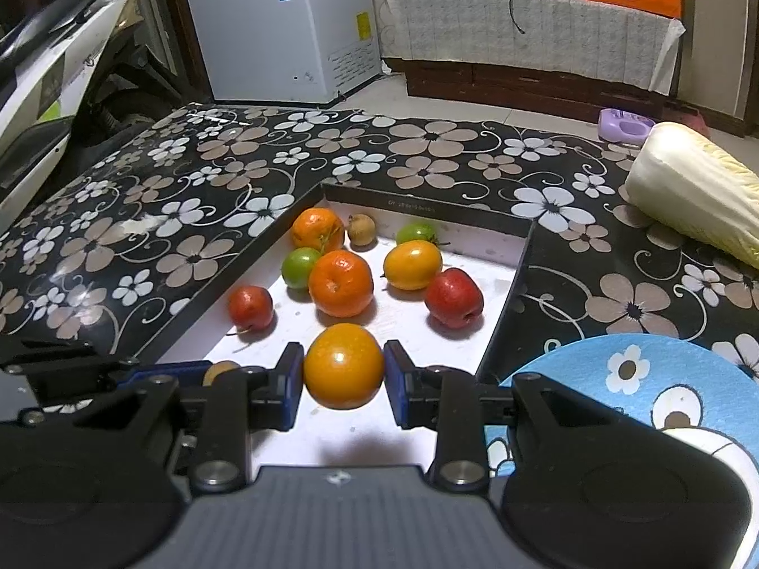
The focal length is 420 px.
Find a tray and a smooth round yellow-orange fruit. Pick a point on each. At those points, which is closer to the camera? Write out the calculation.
Tray: at (489, 244), depth ≈ 28.3 cm
Smooth round yellow-orange fruit: at (345, 361), depth ≈ 12.8 cm
Compare the depths: 12.8 < 28.3
Answer: smooth round yellow-orange fruit
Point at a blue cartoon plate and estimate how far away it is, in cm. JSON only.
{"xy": [677, 387], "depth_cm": 16.5}
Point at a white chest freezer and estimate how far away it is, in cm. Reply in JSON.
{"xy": [282, 4], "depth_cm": 162.5}
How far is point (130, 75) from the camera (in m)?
1.202
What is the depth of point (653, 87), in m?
1.168
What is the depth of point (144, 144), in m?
0.636
